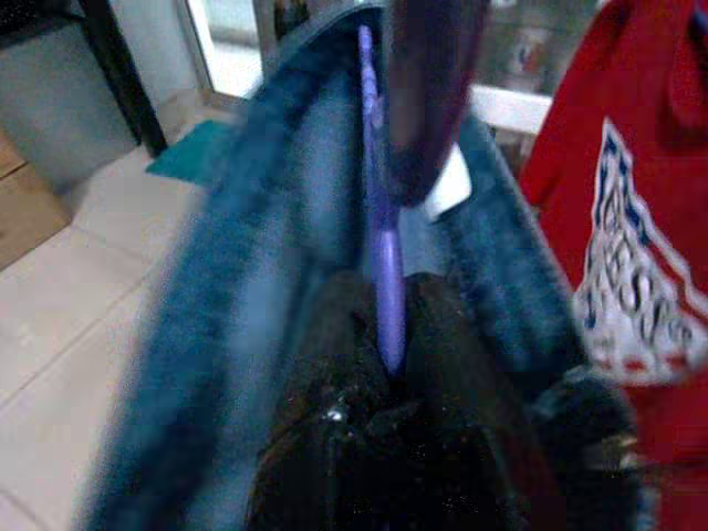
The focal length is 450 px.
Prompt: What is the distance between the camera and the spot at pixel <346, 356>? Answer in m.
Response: 0.067 m

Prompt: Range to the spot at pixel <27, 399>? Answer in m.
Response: 0.987 m

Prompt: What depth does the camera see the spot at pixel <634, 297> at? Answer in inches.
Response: 12.8 in

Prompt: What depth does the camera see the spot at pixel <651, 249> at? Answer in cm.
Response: 30.1 cm

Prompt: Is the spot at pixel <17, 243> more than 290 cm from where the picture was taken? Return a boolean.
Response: False

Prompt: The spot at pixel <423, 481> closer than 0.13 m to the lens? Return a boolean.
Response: True

